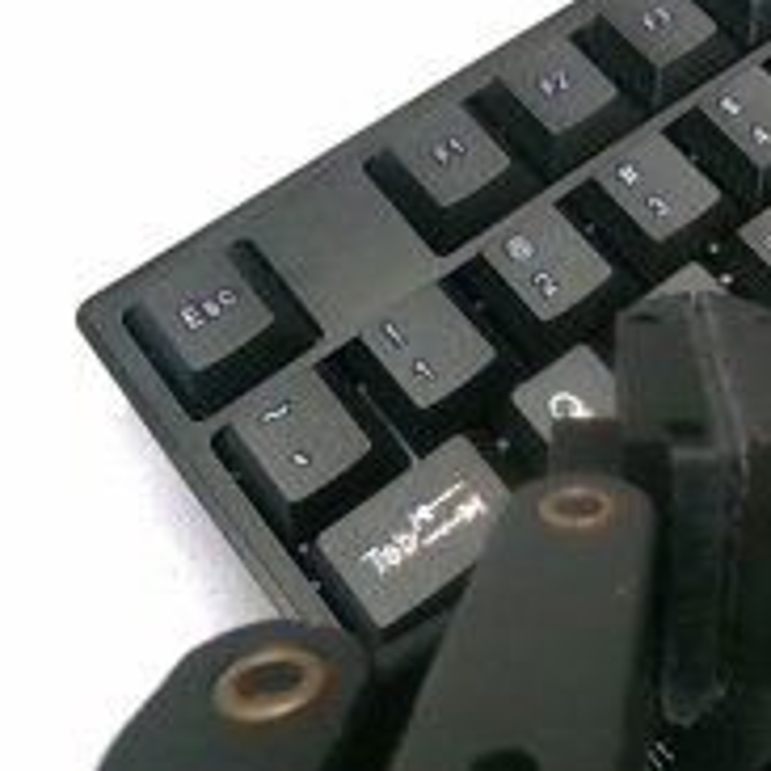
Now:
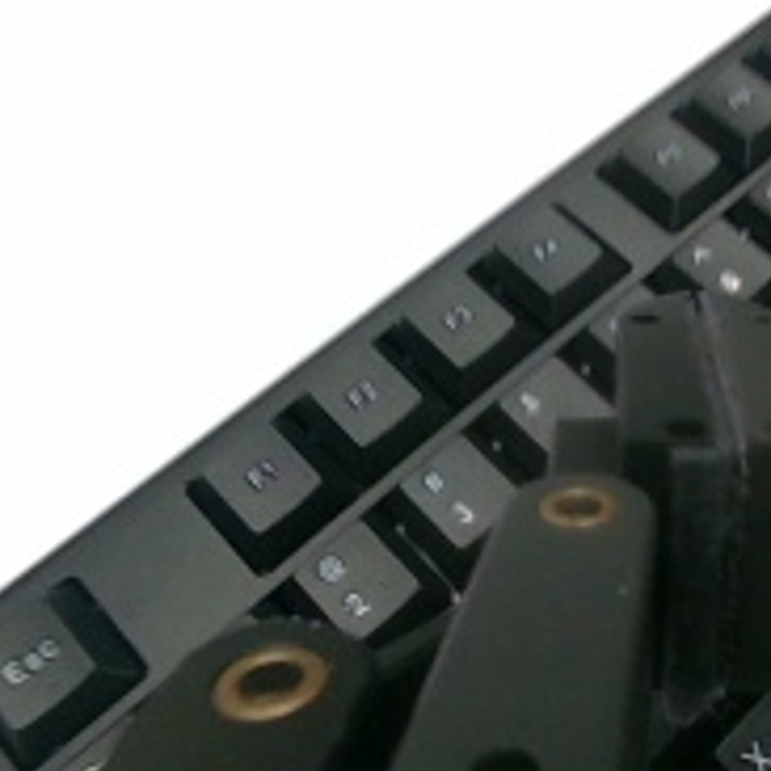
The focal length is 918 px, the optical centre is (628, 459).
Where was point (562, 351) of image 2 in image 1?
[756, 68]
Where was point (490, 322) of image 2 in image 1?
[685, 28]
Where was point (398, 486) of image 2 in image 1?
[586, 176]
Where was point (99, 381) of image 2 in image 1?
[255, 81]
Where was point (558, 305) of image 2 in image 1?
[754, 20]
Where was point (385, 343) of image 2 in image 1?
[570, 45]
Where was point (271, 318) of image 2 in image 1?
[433, 36]
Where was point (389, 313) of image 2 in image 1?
[575, 15]
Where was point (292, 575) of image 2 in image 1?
[477, 250]
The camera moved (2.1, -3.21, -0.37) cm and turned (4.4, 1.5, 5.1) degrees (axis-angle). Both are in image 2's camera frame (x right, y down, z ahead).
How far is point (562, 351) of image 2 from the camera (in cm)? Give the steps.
In image 1: (756, 68)
Lens distortion: small
Without the rotation = (756, 68) rotated by (-4.4, -1.5, -5.1) degrees = (697, 141)
Shift in y = 141 − 351 = -210 px
Pixels from centre = 141 − 459 = -318 px
Depth = (focal length × move down − pixels from centre × move ahead) / shift = (918 × (-3.21) − (-318) × (-0.37)) / (-210) = (-2946.78 − 117.66) / (-210) = -3064.44 / (-210) = 14.6 cm
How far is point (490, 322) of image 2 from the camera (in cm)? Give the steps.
In image 1: (685, 28)
Lens distortion: small
Without the rotation = (685, 28) rotated by (-4.4, -1.5, -5.1) degrees = (625, 109)
Shift in y = 109 − 322 = -213 px
Pixels from centre = 109 − 459 = -350 px
Depth = (focal length × move down − pixels from centre × move ahead) / shift = (918 × (-3.21) − (-350) × (-0.37)) / (-213) = (-2946.78 − 129.5) / (-213) = -3076.28 / (-213) = 14.4 cm
